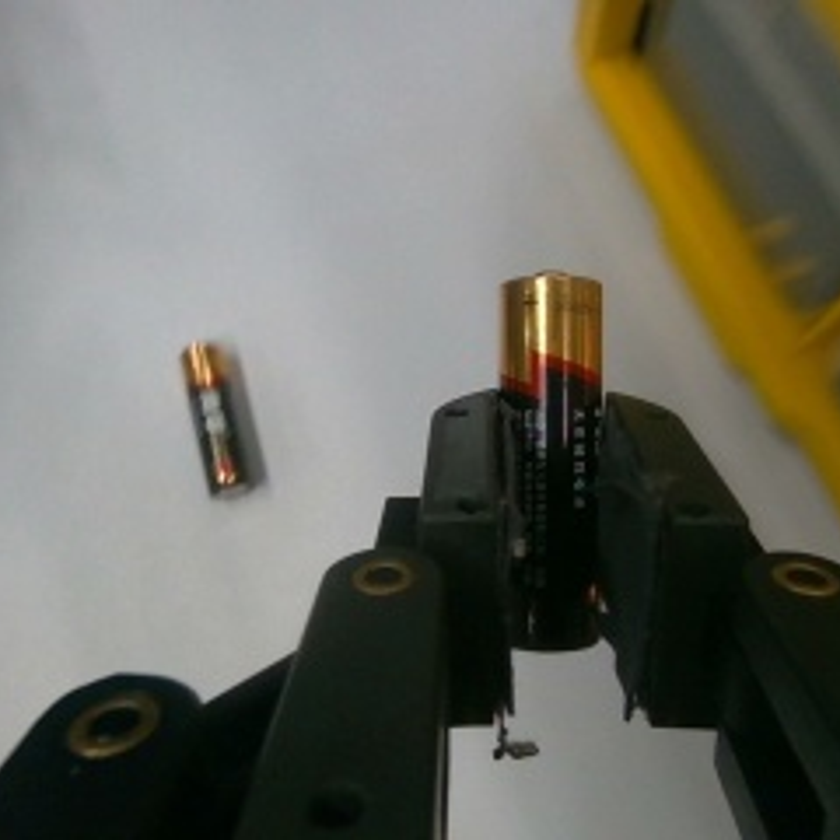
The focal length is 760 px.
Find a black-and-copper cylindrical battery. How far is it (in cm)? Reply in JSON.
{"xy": [551, 302], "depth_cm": 9.8}
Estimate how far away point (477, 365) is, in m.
0.256
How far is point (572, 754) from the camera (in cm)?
22.0
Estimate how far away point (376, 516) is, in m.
0.242
